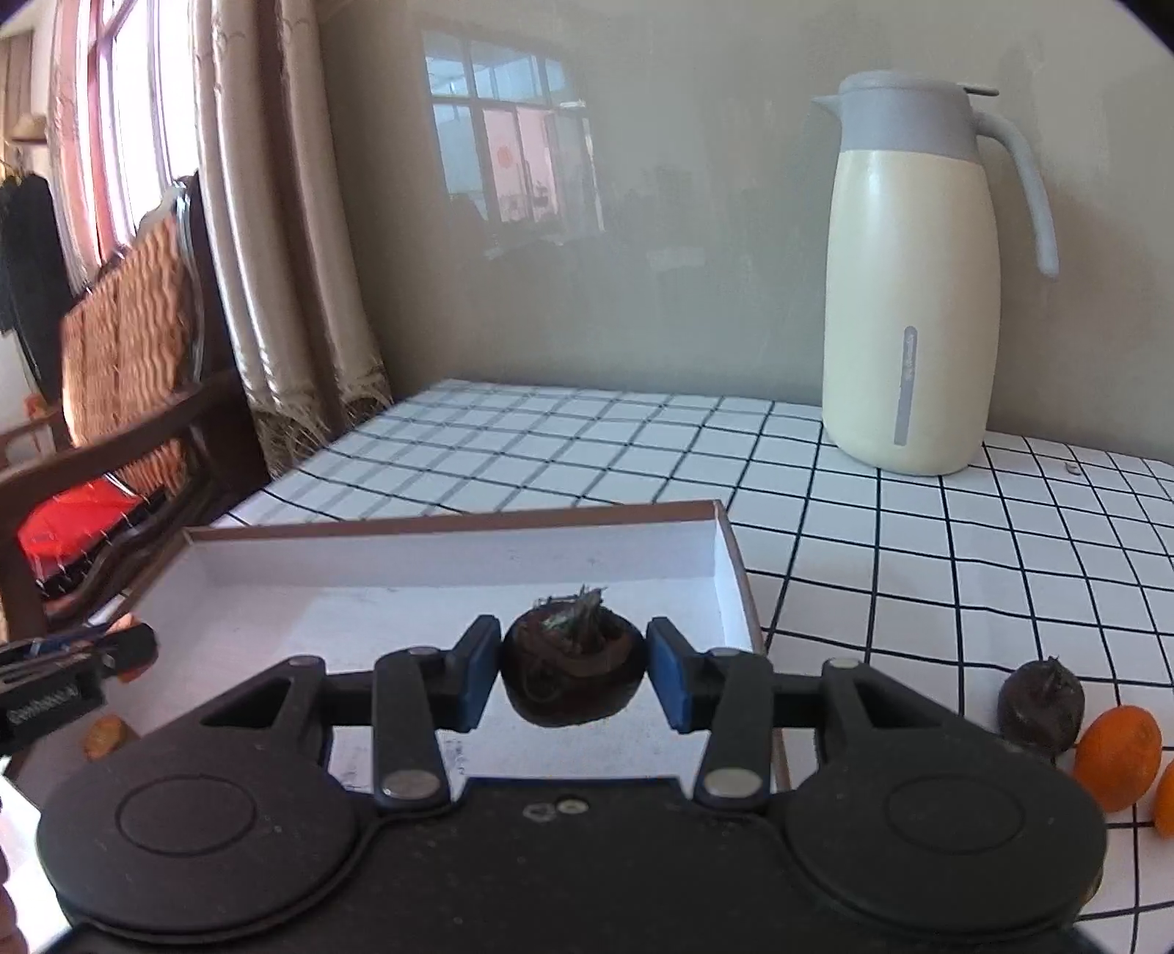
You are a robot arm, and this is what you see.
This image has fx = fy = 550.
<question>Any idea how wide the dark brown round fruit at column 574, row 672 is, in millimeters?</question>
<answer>34 mm</answer>
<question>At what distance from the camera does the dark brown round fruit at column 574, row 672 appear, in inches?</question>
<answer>4.6 in</answer>
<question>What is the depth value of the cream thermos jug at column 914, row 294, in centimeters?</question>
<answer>27.0 cm</answer>
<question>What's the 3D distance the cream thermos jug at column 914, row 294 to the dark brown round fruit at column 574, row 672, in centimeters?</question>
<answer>30.3 cm</answer>
